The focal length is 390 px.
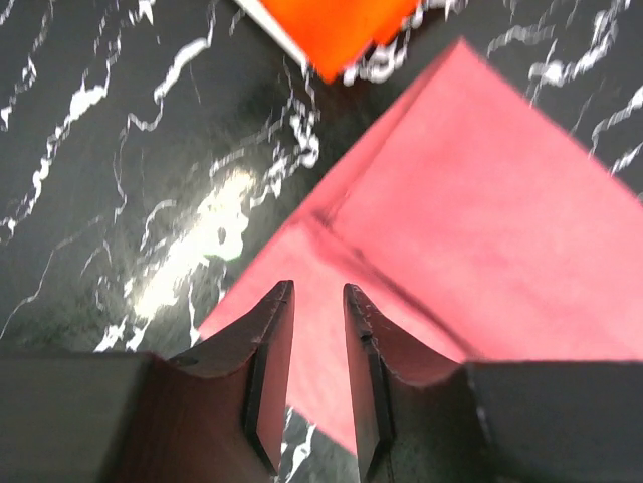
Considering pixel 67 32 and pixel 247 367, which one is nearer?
pixel 247 367

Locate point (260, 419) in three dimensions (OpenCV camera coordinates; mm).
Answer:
(-13, 36, 80)

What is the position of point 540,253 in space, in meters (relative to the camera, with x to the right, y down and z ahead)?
(0.142, 0.005, 0.254)

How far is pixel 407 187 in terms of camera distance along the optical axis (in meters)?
0.25

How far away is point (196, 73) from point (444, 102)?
6.16 inches

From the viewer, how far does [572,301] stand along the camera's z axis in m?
0.26

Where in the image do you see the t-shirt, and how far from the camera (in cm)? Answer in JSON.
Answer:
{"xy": [482, 212], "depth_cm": 25.1}

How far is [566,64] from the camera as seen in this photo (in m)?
0.24

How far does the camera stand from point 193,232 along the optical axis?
0.26 meters

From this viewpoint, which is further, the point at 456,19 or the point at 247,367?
the point at 456,19

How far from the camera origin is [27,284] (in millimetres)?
269

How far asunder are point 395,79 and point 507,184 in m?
0.10

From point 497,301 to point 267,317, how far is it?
7.96 inches

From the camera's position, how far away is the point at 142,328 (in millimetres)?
272

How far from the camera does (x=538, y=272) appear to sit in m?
0.26

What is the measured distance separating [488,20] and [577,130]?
0.09 meters

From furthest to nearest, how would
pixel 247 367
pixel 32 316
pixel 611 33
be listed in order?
pixel 32 316 > pixel 611 33 > pixel 247 367

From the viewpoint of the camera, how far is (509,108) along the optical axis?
23.7 cm
